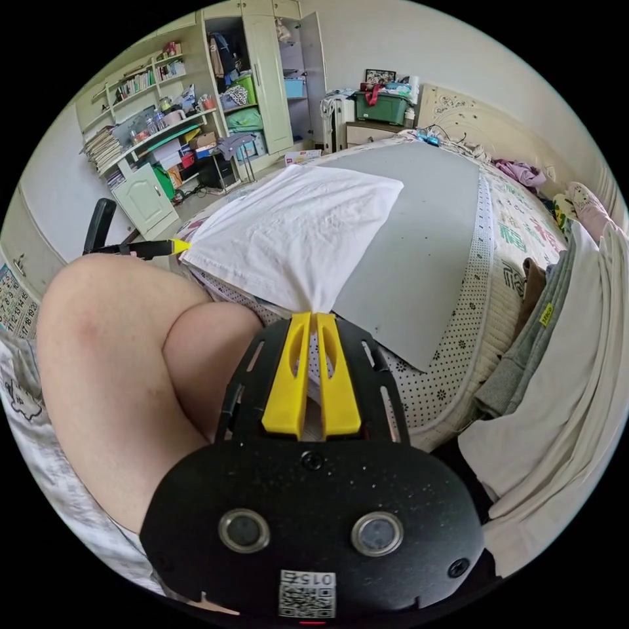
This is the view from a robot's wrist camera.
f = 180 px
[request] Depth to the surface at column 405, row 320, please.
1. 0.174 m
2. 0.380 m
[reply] 1. 0.174 m
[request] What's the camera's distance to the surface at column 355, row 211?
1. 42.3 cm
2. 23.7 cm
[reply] 2. 23.7 cm
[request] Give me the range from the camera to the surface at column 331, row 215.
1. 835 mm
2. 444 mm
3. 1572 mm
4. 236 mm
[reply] 4. 236 mm
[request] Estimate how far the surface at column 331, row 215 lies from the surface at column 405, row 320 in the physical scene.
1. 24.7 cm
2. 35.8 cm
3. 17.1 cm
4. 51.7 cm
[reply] 3. 17.1 cm
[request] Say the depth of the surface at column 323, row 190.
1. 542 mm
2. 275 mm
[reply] 2. 275 mm
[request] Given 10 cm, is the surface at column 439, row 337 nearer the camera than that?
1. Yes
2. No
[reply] 2. No
